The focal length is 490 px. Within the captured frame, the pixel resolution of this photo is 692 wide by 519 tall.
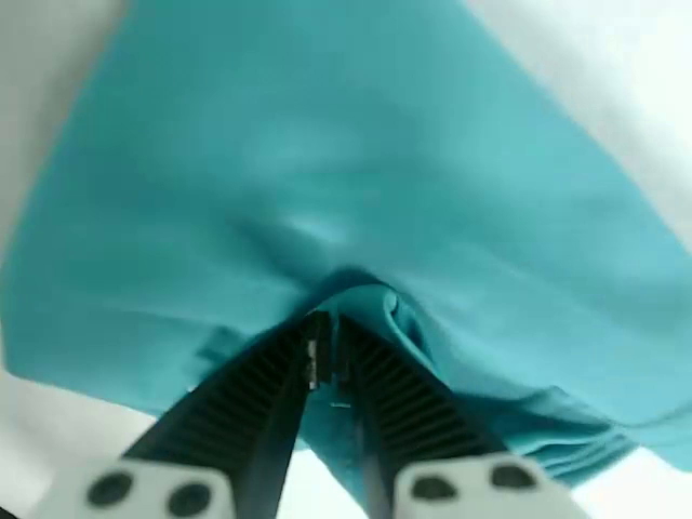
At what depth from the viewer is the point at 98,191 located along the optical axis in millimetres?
136

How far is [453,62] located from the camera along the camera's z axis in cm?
11.2

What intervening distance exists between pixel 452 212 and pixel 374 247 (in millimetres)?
23

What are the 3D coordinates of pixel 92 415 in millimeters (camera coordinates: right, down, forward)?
(-111, 66, 206)

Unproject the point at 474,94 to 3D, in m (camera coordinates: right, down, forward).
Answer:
(0.028, -0.039, 0.115)

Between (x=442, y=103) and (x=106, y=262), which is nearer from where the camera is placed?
(x=442, y=103)

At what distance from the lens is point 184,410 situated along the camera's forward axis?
0.092 meters

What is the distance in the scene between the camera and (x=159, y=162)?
0.130 metres

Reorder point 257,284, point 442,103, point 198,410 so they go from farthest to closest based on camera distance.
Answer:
point 257,284, point 442,103, point 198,410

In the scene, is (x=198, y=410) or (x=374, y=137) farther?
(x=374, y=137)

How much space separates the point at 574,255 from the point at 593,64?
1.91 inches

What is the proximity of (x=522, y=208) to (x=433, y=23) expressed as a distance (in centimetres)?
5.1

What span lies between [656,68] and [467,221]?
0.179 ft

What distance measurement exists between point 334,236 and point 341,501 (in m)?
0.141

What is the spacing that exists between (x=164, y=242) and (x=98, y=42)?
2.12 inches

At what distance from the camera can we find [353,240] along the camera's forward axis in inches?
5.35

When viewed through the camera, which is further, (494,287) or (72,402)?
(72,402)

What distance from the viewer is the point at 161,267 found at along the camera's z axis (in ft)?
0.480

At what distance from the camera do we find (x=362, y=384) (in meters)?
0.102

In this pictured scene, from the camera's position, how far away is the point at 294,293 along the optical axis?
146 millimetres

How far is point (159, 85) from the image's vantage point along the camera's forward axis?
0.400 ft

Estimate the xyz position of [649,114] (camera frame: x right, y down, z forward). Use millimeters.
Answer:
(70, -35, 117)

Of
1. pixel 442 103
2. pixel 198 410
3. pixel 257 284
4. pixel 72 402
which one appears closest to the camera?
pixel 198 410
